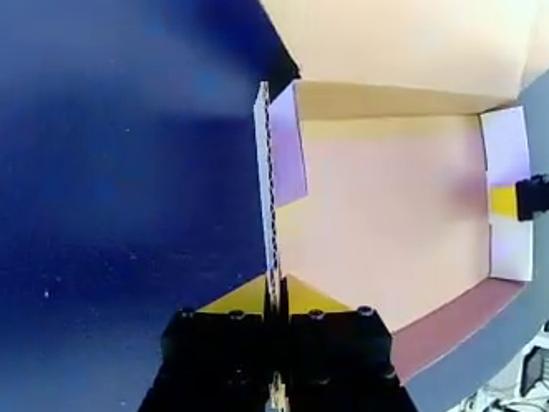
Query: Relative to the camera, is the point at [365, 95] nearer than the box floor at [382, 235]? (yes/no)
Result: yes
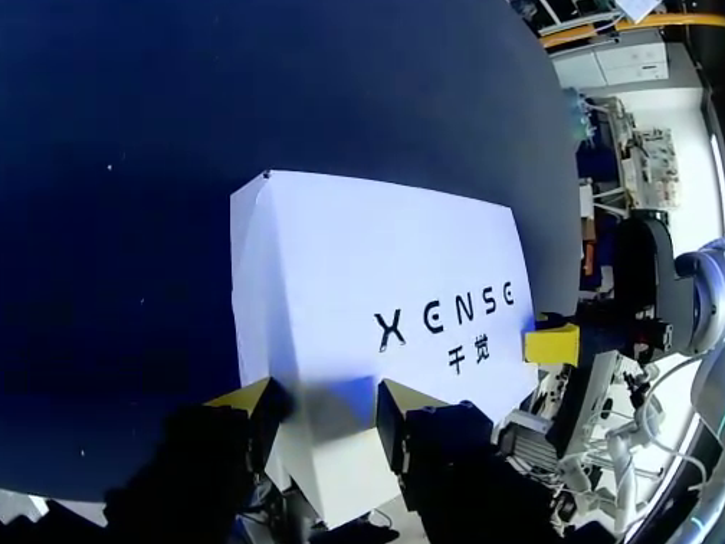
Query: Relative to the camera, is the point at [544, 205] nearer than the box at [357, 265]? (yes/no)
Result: no
